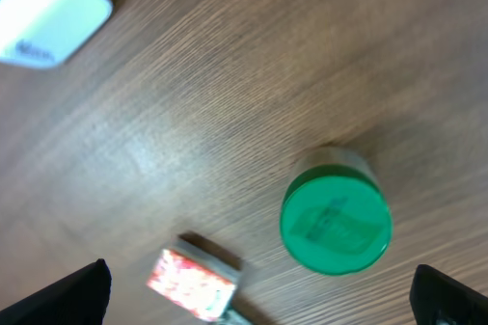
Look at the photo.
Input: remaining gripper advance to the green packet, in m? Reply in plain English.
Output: The green packet: 0.14 metres.
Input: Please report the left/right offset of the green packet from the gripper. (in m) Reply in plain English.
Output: About 0.03 metres left, I think.
